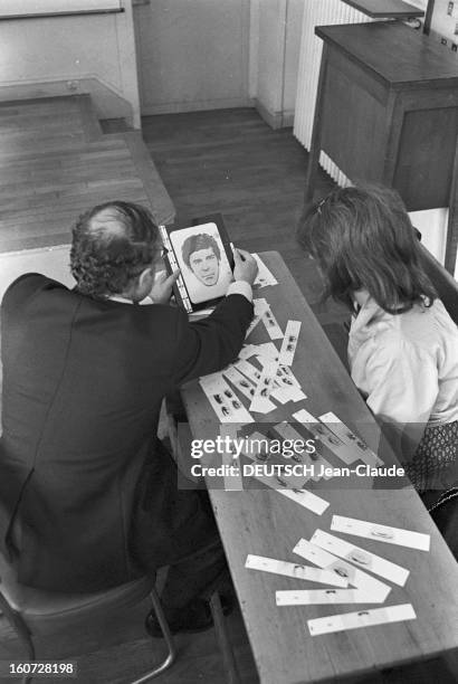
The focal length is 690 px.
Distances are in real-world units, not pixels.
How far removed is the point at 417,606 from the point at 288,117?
16.4ft

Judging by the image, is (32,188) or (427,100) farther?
(32,188)

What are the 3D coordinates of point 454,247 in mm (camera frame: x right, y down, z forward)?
(1190, -499, 3660)

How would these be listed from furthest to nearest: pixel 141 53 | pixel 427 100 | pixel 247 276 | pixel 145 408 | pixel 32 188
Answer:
pixel 141 53
pixel 32 188
pixel 427 100
pixel 247 276
pixel 145 408

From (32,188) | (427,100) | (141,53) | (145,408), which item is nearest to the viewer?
(145,408)

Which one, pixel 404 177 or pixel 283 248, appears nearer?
pixel 404 177

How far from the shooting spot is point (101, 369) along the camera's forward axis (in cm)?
161

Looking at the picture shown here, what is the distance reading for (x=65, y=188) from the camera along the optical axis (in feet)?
14.1

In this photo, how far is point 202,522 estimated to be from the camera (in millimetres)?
1947

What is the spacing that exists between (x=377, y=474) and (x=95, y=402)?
0.70 meters

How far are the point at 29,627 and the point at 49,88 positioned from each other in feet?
15.2

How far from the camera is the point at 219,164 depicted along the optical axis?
5.27 meters

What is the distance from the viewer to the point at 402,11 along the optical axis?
3.81 m

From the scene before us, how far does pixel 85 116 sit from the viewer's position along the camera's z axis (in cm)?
516

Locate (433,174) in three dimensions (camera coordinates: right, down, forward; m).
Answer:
(1.03, -0.84, 3.49)

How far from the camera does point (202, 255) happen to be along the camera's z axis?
2178 mm

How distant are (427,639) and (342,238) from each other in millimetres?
1000

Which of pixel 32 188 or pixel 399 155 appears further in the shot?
pixel 32 188

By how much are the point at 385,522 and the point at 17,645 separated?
140 centimetres

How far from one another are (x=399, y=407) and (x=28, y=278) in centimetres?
103

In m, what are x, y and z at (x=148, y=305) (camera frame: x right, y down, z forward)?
(-0.20, -0.09, 1.73)

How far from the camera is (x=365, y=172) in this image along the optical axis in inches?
147

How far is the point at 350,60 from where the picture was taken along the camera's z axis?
3582 mm
